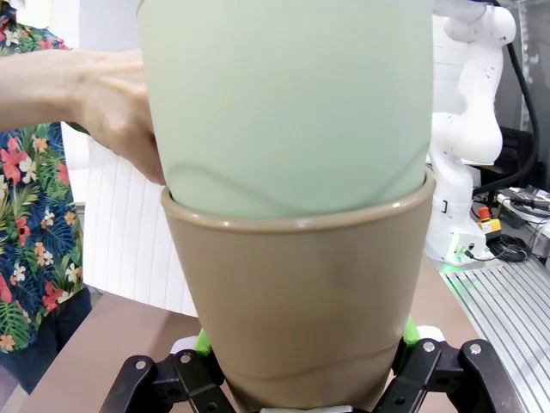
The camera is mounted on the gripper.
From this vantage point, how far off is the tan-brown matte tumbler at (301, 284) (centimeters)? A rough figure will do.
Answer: Approximately 7 cm.
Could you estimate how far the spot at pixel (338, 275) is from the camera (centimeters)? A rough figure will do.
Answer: Approximately 7 cm.
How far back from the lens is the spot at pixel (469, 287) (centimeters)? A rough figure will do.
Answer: Approximately 68 cm.
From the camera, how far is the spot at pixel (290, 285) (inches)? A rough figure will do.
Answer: Approximately 3 in.
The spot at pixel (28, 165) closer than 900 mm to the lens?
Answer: Yes.
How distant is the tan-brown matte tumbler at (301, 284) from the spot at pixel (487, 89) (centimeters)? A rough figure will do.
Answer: Approximately 79 cm.
